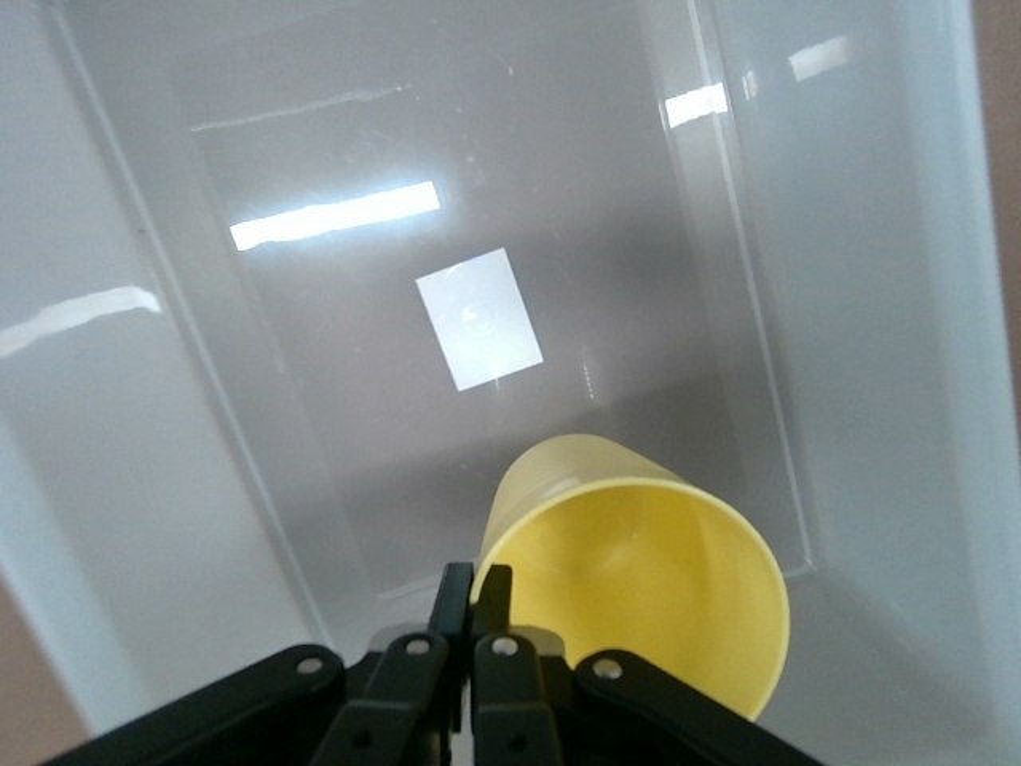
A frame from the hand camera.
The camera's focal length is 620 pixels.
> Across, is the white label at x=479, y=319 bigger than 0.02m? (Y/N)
Y
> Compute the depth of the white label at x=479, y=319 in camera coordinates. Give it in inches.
9.2in.
